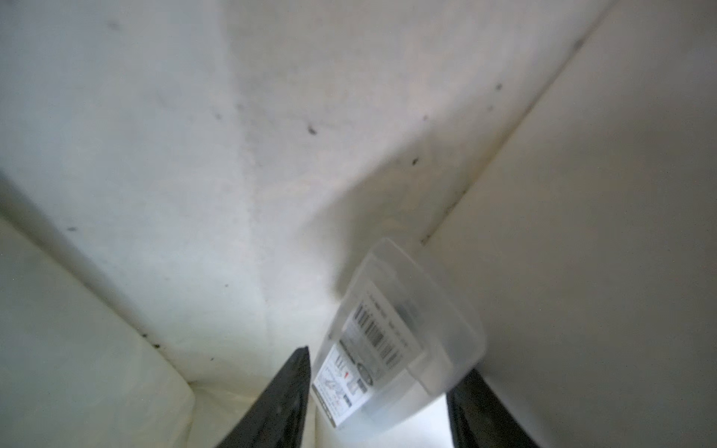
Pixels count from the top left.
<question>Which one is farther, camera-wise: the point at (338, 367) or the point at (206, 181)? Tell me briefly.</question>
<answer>Probably the point at (338, 367).</answer>
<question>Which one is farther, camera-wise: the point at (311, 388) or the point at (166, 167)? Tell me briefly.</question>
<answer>Probably the point at (311, 388).</answer>
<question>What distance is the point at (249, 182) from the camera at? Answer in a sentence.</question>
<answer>The depth is 0.066 metres.</answer>
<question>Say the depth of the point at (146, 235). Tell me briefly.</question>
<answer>About 0.077 metres.</answer>
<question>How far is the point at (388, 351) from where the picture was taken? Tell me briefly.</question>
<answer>0.080 metres.</answer>
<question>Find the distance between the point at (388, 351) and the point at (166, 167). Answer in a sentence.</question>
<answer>It's about 0.078 metres.</answer>
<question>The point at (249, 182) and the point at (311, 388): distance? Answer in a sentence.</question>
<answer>It's about 0.089 metres.</answer>
